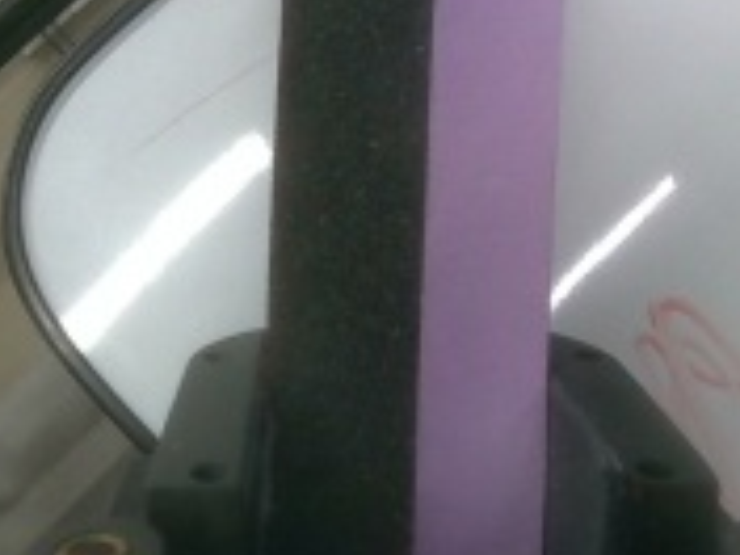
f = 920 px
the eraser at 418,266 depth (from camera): 89 millimeters.
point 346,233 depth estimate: 89 millimeters.
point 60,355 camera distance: 138 millimeters.
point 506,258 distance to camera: 90 millimeters.
